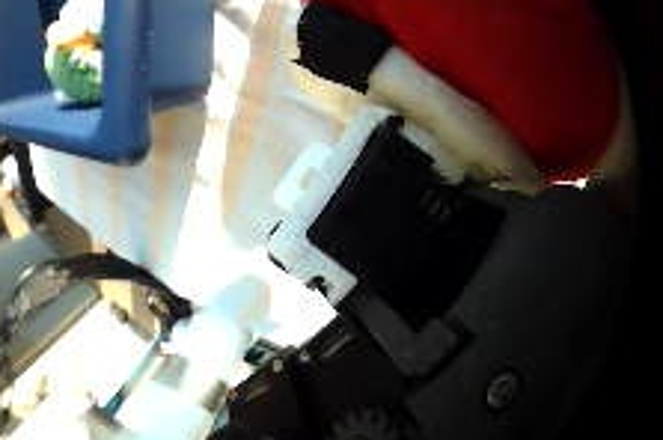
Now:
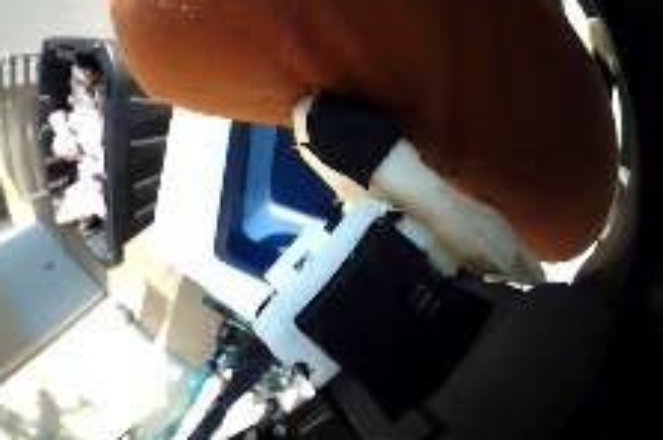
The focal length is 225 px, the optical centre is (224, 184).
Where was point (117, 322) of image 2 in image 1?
[112, 322]
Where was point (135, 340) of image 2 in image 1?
[130, 337]
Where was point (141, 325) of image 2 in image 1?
[134, 323]
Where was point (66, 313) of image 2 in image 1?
[65, 317]
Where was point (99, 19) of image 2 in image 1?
hidden
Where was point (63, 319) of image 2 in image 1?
[62, 323]
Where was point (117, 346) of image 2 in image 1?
[116, 345]
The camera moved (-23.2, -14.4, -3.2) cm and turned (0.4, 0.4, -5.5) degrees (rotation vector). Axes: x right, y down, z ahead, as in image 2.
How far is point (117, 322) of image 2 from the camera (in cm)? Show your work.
Same point in image 1: (112, 322)
Lens distortion: too large to triangulate
Depth by eye: about 268.8 cm
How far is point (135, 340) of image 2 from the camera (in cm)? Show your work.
Same point in image 1: (130, 337)
Lens distortion: too large to triangulate
Depth by eye: about 257.0 cm
